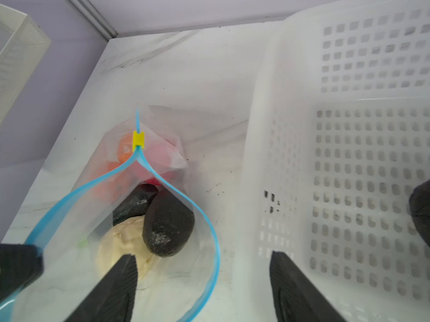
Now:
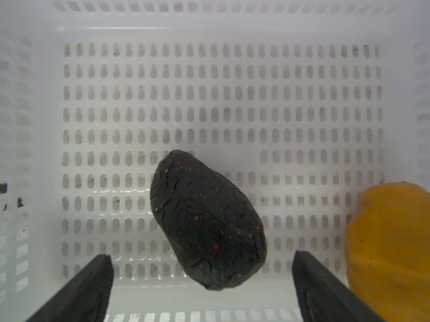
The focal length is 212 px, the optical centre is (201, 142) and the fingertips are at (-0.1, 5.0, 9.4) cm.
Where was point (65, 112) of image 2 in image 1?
[317, 150]
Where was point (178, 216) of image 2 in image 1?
out of view
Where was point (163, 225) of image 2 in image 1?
out of view
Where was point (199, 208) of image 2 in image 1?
out of view
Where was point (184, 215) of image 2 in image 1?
out of view
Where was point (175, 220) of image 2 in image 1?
out of view
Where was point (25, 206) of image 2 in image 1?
[285, 208]
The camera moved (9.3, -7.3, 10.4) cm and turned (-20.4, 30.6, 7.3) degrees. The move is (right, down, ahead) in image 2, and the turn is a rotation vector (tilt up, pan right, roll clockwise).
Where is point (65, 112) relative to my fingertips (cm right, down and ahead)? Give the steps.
In image 1: (317, 150)
Lens distortion: small
Corrected for the turn = (317, 150) rotated by (20.4, -30.6, -7.3) degrees = (191, 67)
Shift in x = 191 - 65 = 126 px
Pixels from centre = 191 - 201 = -10 px
Depth = (focal length * move right - pixels from centre * move ahead) / shift = (212 * 9.3 - (-10) * 10.4) / 126 = (1971.6 - (-104)) / 126 = 2075.6 / 126 = 16.5 cm
Right of the camera = (x - centre x) * depth / focal length = (65 - 201) * 16.5 / 212 = -10.6 cm
Down from the camera = (y - centre y) * depth / focal length = (112 - 142) * 16.5 / 212 = -2.3 cm
From the fingertips = (right, down, depth) - fingertips = (-10.6, -2.3, 16.5) - (-0.1, 5.0, 9.4) = (-10.5, -7.3, 7.1) cm
Would the fingertips close on that exact spot? no
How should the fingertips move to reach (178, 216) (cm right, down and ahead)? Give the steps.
In image 1: out of view, so can't triangulate
Depth ≈ 11.6 cm
Right of the camera ≈ -1.2 cm
Down from the camera ≈ 3.8 cm
From the fingertips = (right, down, depth) - fingertips = (-1.2, 3.8, 11.6) - (-0.1, 5.0, 9.4) = (-1.1, -1.2, 2.2) cm
Would the fingertips close on that exact spot? no
